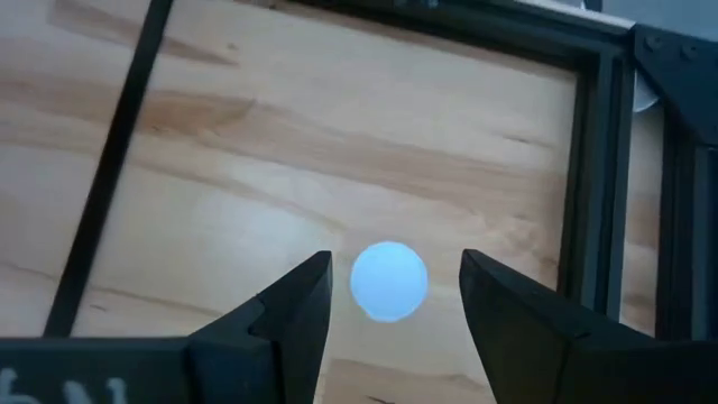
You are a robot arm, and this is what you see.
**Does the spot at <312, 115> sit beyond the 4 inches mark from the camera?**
yes

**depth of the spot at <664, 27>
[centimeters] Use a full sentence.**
The distance between the lens and the spot at <664, 27> is 19.8 centimeters.

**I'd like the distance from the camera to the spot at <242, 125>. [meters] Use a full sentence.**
From the lens, the spot at <242, 125> is about 0.187 meters away.

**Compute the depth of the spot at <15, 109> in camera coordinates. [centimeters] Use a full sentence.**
From where the picture was taken, the spot at <15, 109> is about 18.1 centimeters away.

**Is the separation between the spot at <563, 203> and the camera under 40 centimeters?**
yes

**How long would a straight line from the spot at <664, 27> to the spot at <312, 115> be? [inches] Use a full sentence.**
The vector from the spot at <664, 27> to the spot at <312, 115> has a length of 7.8 inches.

